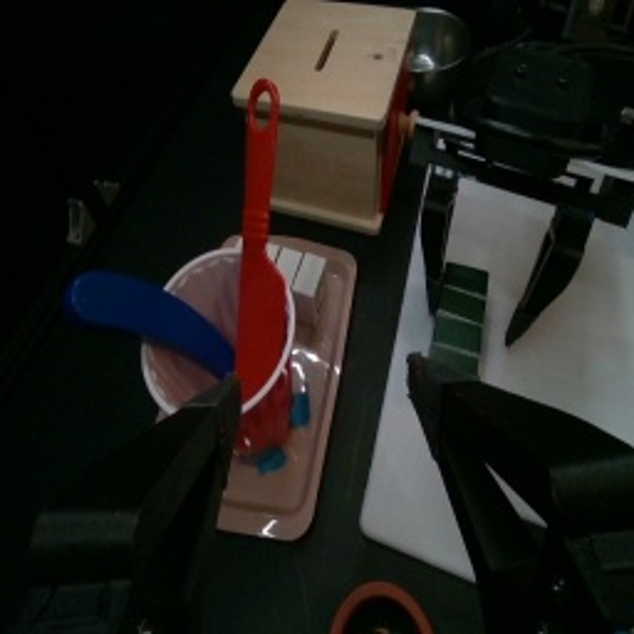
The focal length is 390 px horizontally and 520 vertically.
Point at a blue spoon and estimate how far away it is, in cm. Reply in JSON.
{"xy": [144, 315], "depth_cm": 23.3}
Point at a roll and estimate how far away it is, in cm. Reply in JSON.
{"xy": [464, 313], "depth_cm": 31.6}
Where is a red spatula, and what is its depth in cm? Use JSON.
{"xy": [258, 224], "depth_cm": 25.5}
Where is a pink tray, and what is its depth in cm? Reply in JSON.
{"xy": [288, 471], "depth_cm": 31.4}
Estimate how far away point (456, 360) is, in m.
0.299
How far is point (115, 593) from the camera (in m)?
0.068
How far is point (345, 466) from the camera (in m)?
0.315
